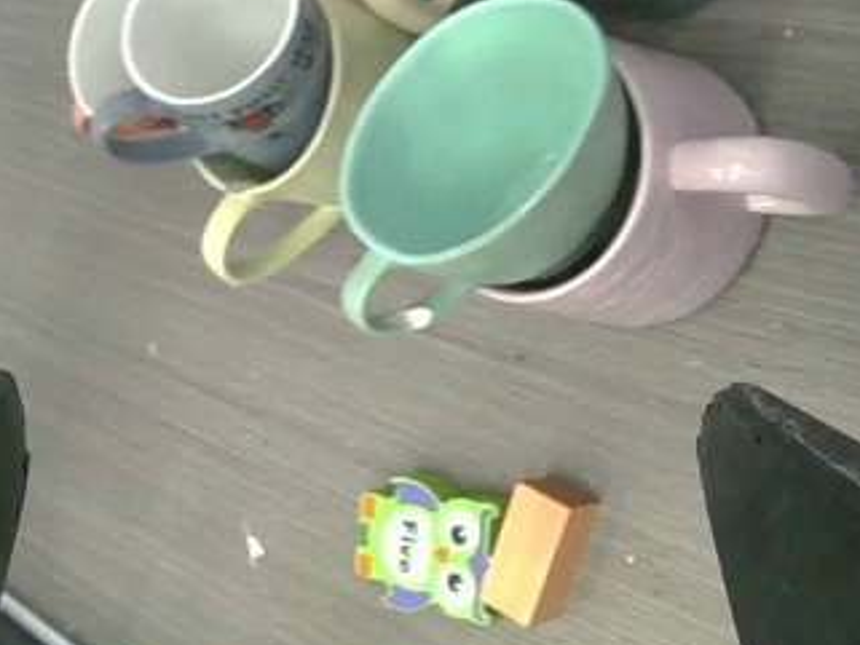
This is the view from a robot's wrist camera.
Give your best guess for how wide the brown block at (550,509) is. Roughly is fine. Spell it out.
thirty-two millimetres
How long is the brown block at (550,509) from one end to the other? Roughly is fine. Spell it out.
fifty-four millimetres
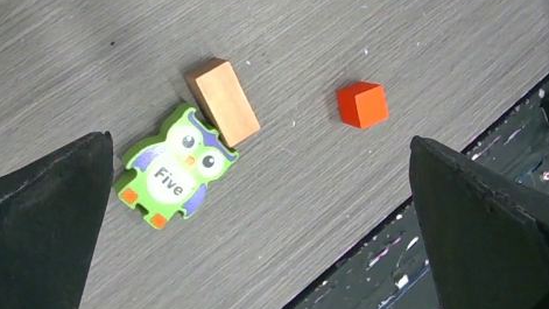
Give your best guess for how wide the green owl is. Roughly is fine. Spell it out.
sixty-six millimetres
